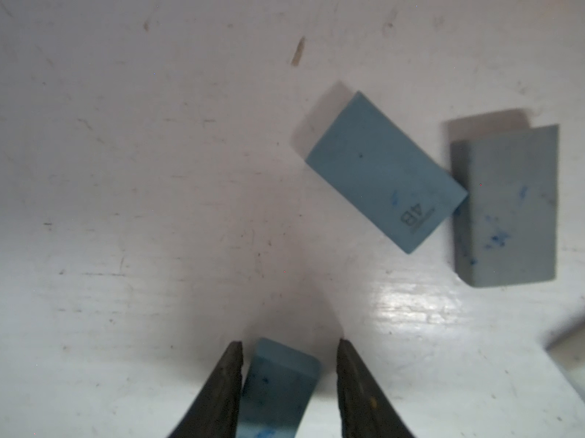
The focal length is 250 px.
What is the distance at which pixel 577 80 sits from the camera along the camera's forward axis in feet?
0.235

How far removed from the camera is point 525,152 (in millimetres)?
68

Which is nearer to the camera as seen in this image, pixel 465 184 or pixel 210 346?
pixel 465 184

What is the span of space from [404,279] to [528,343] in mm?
48

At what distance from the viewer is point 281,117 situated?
3.13 inches

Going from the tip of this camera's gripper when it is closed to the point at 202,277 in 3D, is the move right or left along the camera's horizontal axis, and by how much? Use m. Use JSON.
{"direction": "left", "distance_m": 0.033}

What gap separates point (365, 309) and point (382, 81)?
0.073 m

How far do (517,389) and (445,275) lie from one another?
0.163 feet

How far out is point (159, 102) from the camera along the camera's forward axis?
8.1 centimetres

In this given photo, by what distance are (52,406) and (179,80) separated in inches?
5.77

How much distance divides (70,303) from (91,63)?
0.088 meters

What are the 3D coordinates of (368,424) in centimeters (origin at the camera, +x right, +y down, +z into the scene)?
(1.9, 4.8, 6.2)

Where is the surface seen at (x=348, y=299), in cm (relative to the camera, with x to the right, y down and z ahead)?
(2.1, 2.8, 9.2)

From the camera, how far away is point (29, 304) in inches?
4.00

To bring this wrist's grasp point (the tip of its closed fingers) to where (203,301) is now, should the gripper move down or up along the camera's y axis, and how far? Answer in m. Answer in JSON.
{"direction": "up", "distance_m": 0.018}

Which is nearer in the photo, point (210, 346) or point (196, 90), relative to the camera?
point (196, 90)

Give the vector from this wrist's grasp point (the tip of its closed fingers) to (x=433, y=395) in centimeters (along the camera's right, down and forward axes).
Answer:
(5.6, 1.5, 0.1)

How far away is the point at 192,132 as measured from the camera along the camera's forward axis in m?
0.083

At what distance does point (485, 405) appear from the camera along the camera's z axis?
95mm

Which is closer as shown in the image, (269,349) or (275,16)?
(275,16)

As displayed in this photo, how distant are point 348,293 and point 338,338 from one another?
0.018m

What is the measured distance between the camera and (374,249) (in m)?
0.087

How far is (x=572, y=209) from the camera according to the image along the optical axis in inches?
3.12

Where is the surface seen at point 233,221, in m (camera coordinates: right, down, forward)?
(-0.021, 0.001, 0.089)

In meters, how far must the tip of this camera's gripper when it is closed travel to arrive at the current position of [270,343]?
0.007
